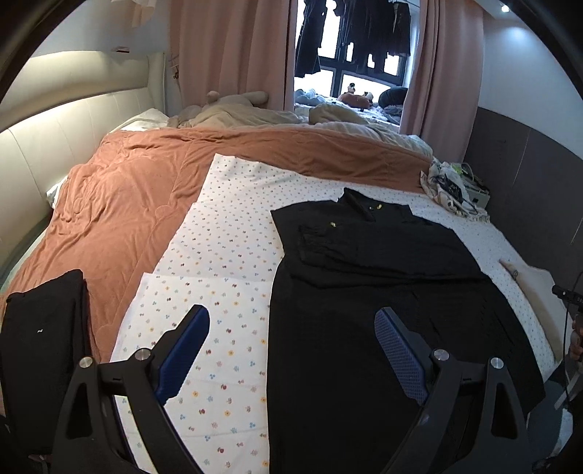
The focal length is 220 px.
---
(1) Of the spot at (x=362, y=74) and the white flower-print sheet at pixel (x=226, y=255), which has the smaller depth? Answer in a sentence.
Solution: Looking at the spot at (x=362, y=74) and the white flower-print sheet at pixel (x=226, y=255), the camera sits closer to the white flower-print sheet at pixel (x=226, y=255).
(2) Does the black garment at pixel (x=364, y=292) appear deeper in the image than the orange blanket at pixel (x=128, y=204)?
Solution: no
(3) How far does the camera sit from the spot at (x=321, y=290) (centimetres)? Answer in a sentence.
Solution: Looking through the camera, the spot at (x=321, y=290) is about 36.9 cm away.
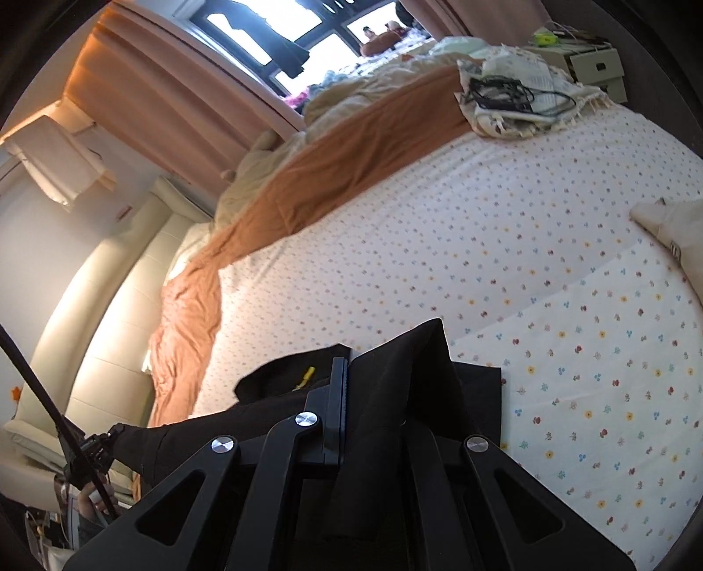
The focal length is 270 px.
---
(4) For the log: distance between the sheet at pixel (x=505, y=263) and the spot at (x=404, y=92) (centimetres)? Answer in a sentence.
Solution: The actual distance between the sheet at pixel (x=505, y=263) and the spot at (x=404, y=92) is close to 50.9 cm.
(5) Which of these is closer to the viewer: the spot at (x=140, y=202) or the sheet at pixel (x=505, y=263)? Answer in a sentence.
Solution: Between the spot at (x=140, y=202) and the sheet at pixel (x=505, y=263), the one that comes first in depth is the sheet at pixel (x=505, y=263).
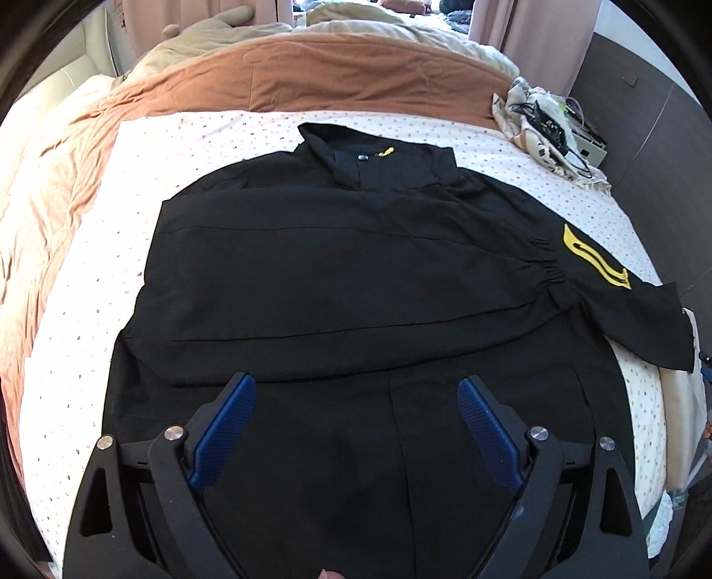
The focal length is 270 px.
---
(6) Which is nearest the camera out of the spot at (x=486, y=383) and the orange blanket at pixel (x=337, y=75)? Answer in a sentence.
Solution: Looking at the spot at (x=486, y=383) and the orange blanket at pixel (x=337, y=75), what sits nearer the lens is the spot at (x=486, y=383).
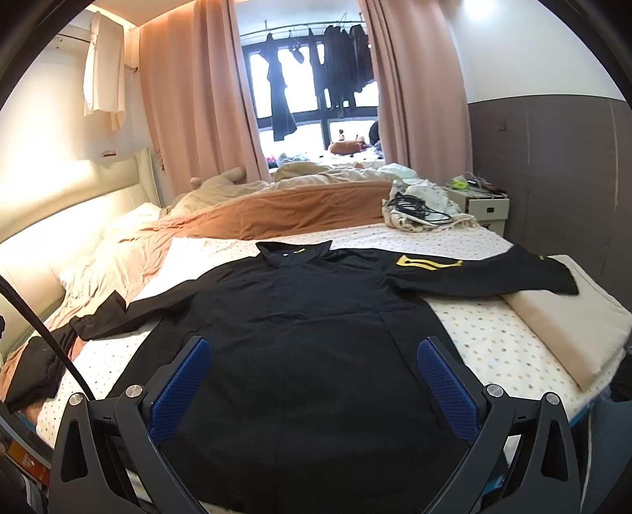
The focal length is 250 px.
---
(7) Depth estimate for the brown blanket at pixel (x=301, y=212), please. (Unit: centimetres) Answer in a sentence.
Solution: The distance from the camera to the brown blanket at pixel (x=301, y=212) is 103.1 cm.
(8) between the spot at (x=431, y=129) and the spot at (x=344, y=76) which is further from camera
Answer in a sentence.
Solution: Of the spot at (x=431, y=129) and the spot at (x=344, y=76), the more distant from the viewpoint is the spot at (x=344, y=76).
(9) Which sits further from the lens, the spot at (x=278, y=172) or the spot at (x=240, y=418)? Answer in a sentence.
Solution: From the camera's viewpoint, the farther of the spot at (x=240, y=418) and the spot at (x=278, y=172) is the spot at (x=278, y=172).
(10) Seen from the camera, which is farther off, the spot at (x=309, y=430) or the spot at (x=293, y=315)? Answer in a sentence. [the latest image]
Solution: Comparing how far the spot at (x=309, y=430) and the spot at (x=293, y=315) are from the camera, the farther is the spot at (x=293, y=315).
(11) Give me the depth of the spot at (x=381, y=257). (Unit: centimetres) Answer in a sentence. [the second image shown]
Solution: The distance from the camera to the spot at (x=381, y=257) is 43.3 cm.
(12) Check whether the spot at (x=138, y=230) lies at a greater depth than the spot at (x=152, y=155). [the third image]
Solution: no
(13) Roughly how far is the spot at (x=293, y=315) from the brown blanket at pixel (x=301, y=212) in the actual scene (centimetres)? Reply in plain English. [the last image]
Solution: Straight-line distance, the spot at (x=293, y=315) to the brown blanket at pixel (x=301, y=212): 64.2 cm.
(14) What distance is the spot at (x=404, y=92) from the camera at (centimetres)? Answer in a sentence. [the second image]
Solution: Seen from the camera, the spot at (x=404, y=92) lies at a depth of 50.6 cm.
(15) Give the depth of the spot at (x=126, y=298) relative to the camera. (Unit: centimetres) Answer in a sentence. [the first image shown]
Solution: The range from the camera to the spot at (x=126, y=298) is 31.2 cm.
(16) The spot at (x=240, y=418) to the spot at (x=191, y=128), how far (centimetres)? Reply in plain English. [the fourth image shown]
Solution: Straight-line distance, the spot at (x=240, y=418) to the spot at (x=191, y=128): 198.1 cm.
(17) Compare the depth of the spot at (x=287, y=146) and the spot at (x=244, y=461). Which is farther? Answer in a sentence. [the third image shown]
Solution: As for the spot at (x=287, y=146) and the spot at (x=244, y=461), the farther away is the spot at (x=287, y=146).
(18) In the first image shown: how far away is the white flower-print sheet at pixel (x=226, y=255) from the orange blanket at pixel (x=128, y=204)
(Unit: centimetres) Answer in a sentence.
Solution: In the real scene, the orange blanket at pixel (x=128, y=204) and the white flower-print sheet at pixel (x=226, y=255) are separated by 37.1 cm, point to point.
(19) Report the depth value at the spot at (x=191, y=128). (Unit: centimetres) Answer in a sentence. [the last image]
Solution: From where the picture was taken, the spot at (x=191, y=128) is about 155.7 cm away.
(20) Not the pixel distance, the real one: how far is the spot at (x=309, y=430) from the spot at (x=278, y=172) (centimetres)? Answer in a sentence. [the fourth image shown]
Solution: From the spot at (x=309, y=430) to the spot at (x=278, y=172) it is 137.4 cm.
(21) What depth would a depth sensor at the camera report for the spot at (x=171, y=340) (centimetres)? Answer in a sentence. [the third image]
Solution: The distance from the camera to the spot at (x=171, y=340) is 20.7 cm.
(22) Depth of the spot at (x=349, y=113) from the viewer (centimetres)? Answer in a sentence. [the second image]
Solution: The camera sees the spot at (x=349, y=113) at a depth of 60.8 cm.
